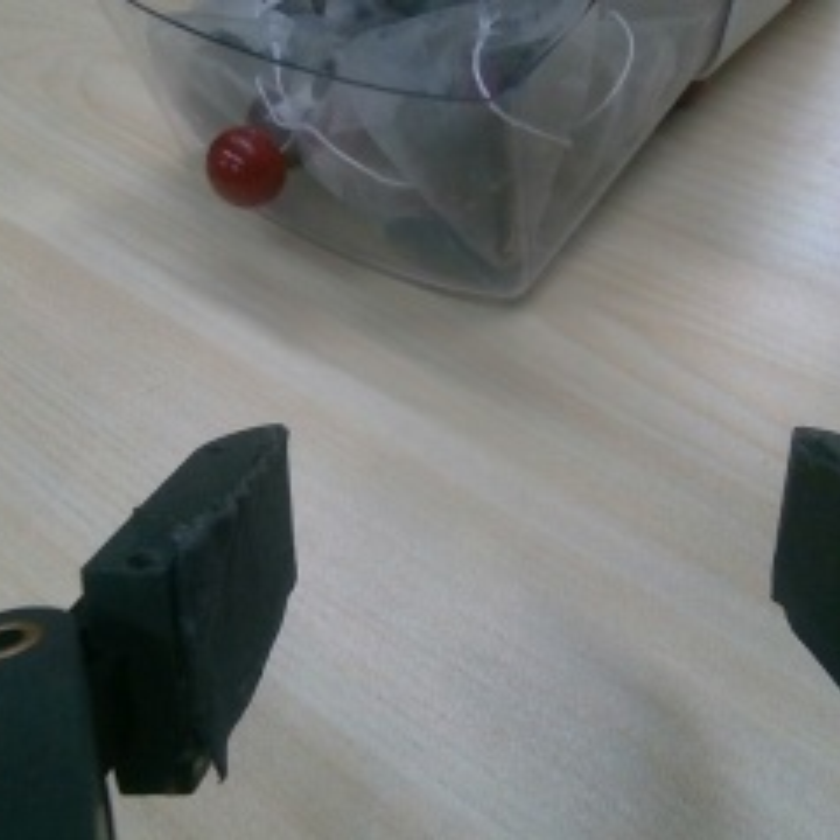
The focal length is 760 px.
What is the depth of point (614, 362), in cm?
17.7
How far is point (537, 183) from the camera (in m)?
0.16
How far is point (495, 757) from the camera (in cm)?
12.5
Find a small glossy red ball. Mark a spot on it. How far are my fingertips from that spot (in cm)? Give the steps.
Where the fingertips would meet: pixel (523, 478), depth ≈ 11.2 cm
Small glossy red ball: pixel (246, 159), depth ≈ 16.4 cm
Forward = object depth - fingertip depth = 16.4 - 11.2 = 5.2 cm
Right of the fingertips ≈ -5.6 cm
Down from the fingertips ≈ -6.5 cm
Distance = sqrt(forward^2 + right^2 + down^2) = sqrt(5.2^2 + (-5.6)^2 + (-6.5)^2) = 10.0 cm
